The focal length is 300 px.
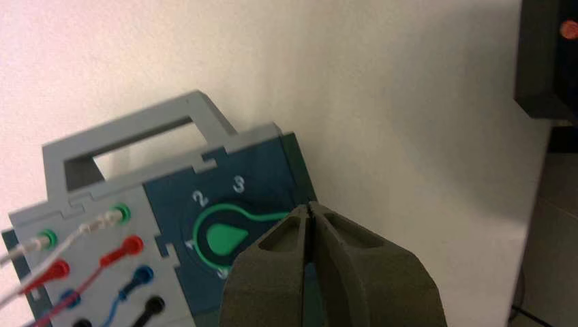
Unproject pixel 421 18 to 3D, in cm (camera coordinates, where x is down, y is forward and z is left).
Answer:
(-13.6, 27.0, -12.3)

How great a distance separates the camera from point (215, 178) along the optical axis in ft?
0.65

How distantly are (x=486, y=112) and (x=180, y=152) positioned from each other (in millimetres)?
293

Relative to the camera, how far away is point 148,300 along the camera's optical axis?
20.6cm

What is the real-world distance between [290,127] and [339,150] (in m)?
0.05

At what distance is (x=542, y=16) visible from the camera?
0.17m

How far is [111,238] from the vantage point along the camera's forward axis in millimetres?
204

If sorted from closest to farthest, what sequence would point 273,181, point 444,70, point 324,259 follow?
point 324,259 < point 273,181 < point 444,70

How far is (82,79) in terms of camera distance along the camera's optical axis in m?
0.28

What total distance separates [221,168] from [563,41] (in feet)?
0.70

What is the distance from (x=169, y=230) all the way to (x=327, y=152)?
0.506 feet

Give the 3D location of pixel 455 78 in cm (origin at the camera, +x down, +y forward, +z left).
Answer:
(-8.1, 27.4, -15.6)

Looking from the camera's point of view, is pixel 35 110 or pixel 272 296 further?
pixel 35 110

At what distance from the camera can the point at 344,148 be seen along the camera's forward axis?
28.1 centimetres

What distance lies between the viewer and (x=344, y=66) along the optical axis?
276 millimetres

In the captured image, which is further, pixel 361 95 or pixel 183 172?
pixel 361 95

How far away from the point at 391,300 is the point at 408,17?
27.7 cm

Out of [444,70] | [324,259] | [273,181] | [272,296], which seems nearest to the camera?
[272,296]

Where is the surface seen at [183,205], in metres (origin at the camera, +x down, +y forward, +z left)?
(0.028, 0.201, 0.071)

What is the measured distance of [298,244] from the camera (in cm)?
9.3

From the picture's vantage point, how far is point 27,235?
0.674 ft

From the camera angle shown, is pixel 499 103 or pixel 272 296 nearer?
pixel 272 296

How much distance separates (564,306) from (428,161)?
30.4cm
